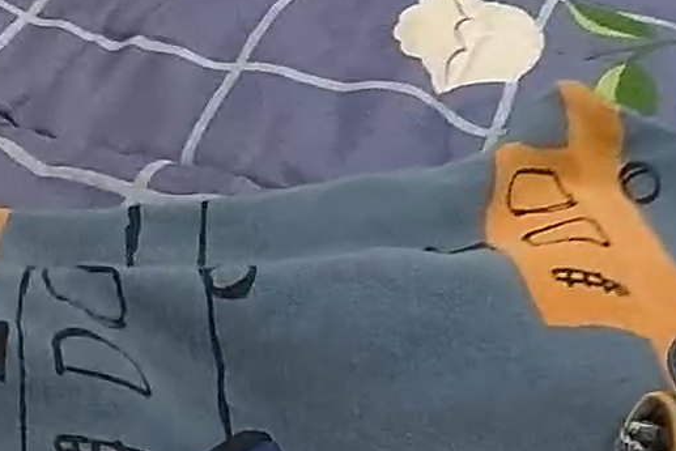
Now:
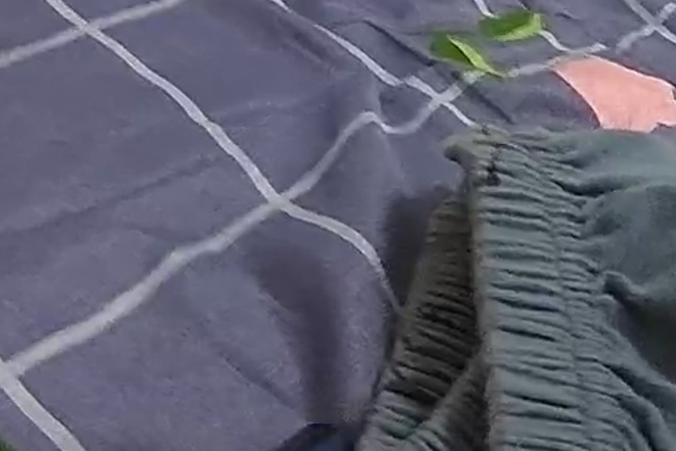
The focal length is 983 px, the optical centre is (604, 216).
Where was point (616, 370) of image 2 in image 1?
out of view
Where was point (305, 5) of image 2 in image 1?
out of view
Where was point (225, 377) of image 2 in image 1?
out of view
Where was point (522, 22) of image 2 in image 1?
out of view
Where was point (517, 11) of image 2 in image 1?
out of view
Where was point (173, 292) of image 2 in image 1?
out of view
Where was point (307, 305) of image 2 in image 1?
out of view
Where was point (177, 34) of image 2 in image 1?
out of view
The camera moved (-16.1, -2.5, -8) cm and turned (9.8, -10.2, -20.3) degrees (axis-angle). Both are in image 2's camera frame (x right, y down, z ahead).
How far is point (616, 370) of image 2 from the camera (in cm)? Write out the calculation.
Match in image 1: out of view, so can't triangulate
Estimated depth: about 15.1 cm
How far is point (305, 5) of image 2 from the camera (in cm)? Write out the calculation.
Match in image 1: out of view, so can't triangulate
Estimated depth: about 25.3 cm
